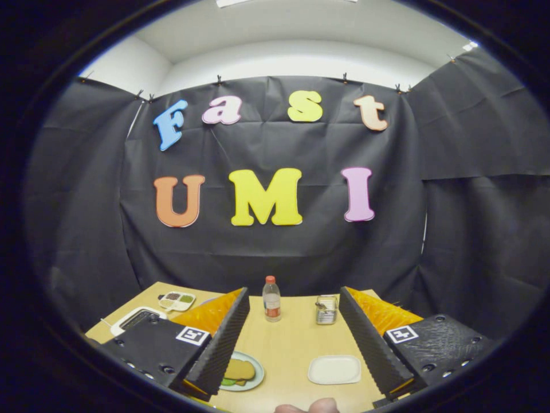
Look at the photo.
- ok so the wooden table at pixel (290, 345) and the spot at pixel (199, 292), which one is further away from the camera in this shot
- the spot at pixel (199, 292)
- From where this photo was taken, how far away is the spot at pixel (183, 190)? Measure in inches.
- 37.0in
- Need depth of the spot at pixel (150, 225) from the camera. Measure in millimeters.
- 918mm
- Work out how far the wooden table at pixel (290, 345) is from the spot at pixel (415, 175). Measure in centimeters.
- 111.5cm
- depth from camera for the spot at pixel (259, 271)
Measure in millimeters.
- 911mm
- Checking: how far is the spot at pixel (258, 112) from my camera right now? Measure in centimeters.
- 91.2cm
